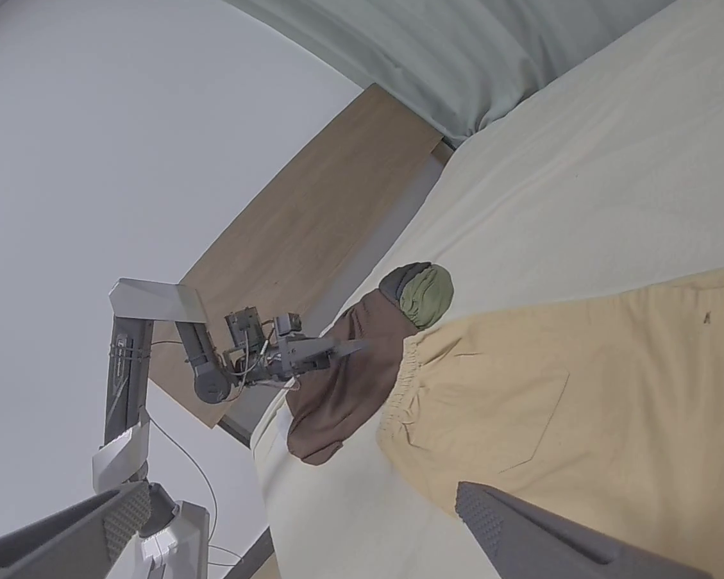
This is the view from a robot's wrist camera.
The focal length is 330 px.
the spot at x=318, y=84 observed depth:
134.3 centimeters.
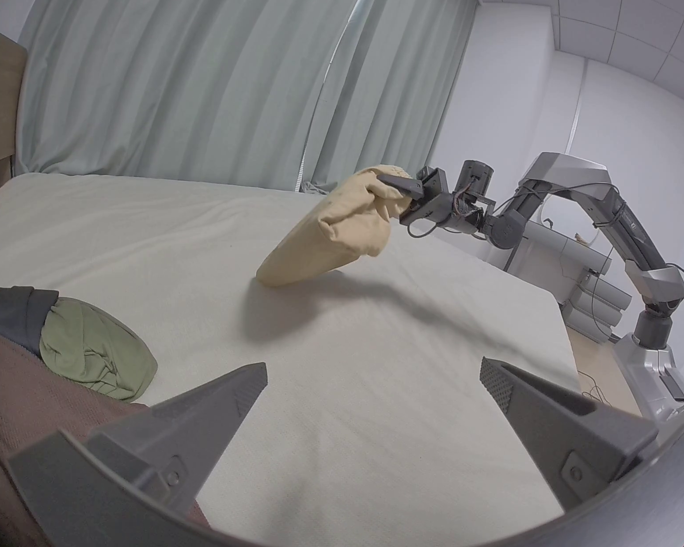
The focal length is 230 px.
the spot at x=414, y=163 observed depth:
186.4 centimeters.
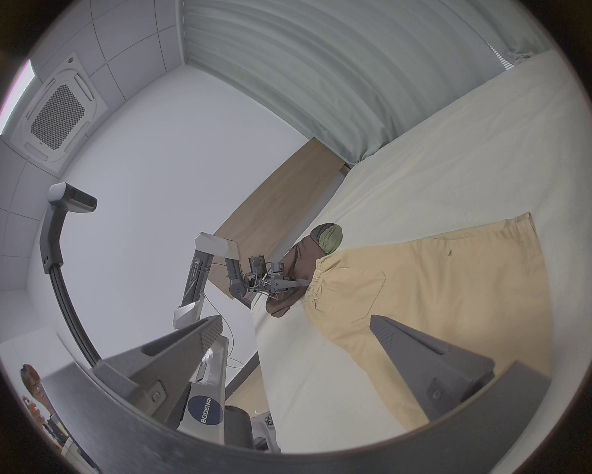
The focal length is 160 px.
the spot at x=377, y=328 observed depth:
8.4 centimeters.
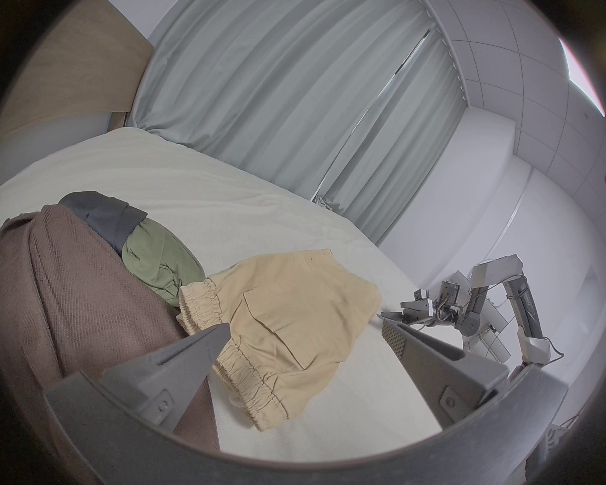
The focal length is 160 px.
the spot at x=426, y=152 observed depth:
150.8 centimeters.
